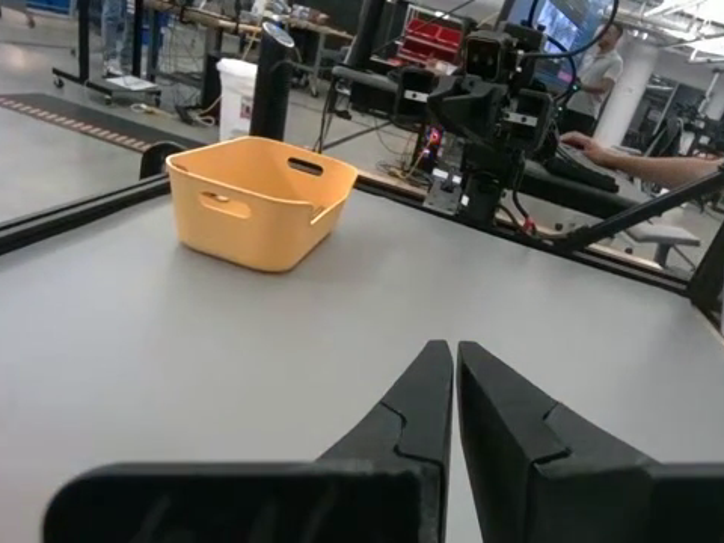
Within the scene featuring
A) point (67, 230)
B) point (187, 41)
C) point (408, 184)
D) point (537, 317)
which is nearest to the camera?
point (67, 230)

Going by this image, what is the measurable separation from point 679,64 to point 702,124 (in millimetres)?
507

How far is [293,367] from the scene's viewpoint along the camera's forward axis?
0.356m

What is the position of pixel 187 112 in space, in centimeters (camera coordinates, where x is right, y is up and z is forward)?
(-152.2, 140.4, 447.5)

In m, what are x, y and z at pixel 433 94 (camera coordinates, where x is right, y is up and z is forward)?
(0.079, 0.193, 0.529)

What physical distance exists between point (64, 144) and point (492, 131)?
3.478 metres

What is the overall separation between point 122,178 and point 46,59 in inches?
124.62

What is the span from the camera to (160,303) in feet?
1.283

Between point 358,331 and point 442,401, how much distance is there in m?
0.345

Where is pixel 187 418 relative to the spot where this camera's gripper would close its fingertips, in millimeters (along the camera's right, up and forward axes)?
(-122, -66, 186)

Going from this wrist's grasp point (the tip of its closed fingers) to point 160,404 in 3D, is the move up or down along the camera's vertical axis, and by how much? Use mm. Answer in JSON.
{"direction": "down", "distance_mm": 59}

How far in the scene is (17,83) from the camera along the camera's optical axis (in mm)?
4193

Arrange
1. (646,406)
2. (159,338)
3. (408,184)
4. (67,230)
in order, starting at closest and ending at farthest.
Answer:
1. (159,338)
2. (646,406)
3. (67,230)
4. (408,184)

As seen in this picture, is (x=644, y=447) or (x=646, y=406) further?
(x=646, y=406)

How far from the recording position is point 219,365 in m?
0.341

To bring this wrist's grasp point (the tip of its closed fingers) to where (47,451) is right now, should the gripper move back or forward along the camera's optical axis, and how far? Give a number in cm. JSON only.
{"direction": "forward", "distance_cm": 14.9}

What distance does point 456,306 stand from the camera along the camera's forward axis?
0.497 meters

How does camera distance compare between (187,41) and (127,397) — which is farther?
(187,41)

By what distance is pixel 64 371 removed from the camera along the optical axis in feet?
1.007

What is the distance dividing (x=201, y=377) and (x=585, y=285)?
510mm

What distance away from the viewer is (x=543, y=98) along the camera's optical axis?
20.09 inches

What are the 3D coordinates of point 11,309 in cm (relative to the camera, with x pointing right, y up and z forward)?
(-23.3, -2.6, 34.8)

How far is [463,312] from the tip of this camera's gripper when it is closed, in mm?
388

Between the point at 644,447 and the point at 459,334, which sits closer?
the point at 644,447

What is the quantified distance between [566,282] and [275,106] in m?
1.689

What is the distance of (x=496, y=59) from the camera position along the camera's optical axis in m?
0.533

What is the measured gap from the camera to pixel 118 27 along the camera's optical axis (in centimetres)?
472.2
